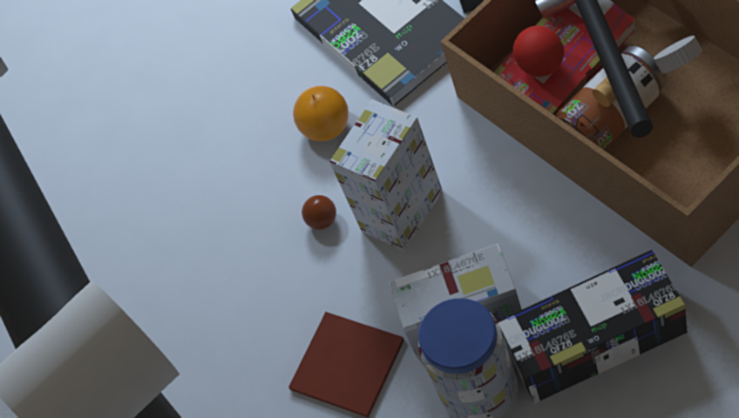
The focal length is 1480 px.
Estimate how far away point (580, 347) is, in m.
1.584
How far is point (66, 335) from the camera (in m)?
1.097
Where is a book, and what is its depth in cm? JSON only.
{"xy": [383, 38], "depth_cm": 191.4}
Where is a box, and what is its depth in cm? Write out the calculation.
Location: (593, 326)
Endpoints: (514, 362), (674, 288)
Apparent size = √((674 - 514)² + (362 - 288)²) = 176 px
Actual size ≈ 19.1 cm
Distance = focal length · actual size / apparent size = 1480 · 19.1 / 176 = 160.6 cm
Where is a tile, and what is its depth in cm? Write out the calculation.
Location: (347, 364)
Endpoints: (328, 403), (364, 324)
Apparent size = √((364 - 328)² + (403 - 324)²) = 87 px
Actual size ≈ 10.4 cm
Distance = focal length · actual size / apparent size = 1480 · 10.4 / 87 = 176.9 cm
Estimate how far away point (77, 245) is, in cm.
188.4
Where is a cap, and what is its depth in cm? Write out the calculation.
Location: (678, 54)
Endpoints: (657, 66), (697, 43)
Apparent size = √((697 - 657)² + (66 - 43)²) = 46 px
Actual size ≈ 5.3 cm
Distance = focal length · actual size / apparent size = 1480 · 5.3 / 46 = 170.5 cm
